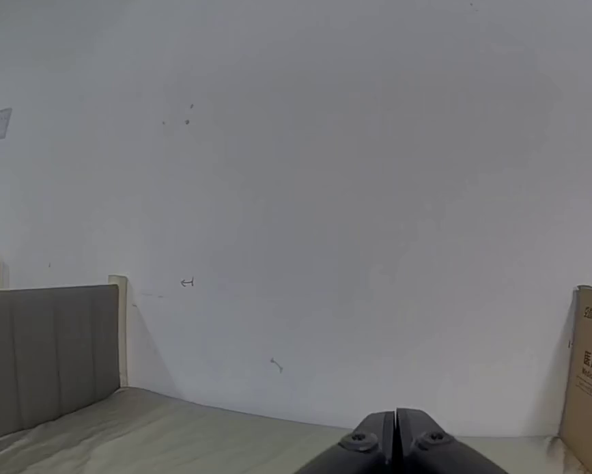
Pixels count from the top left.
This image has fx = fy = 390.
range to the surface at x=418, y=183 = 110.3 cm.
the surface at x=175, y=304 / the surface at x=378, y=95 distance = 95.7 cm.
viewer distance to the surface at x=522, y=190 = 101.4 cm.
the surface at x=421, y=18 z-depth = 113.8 cm.
